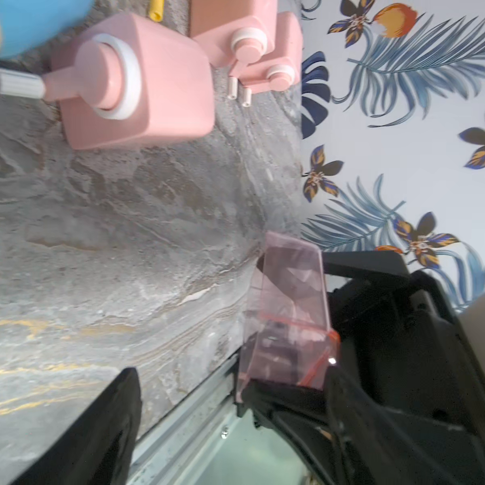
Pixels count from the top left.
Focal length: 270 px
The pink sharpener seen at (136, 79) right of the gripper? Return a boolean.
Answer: false
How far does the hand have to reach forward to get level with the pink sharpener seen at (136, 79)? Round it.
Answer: I'd say 0.08m.
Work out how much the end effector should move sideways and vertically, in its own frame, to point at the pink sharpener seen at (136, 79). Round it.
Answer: It's 0.05m to the left and 0.09m up in the gripper's frame.
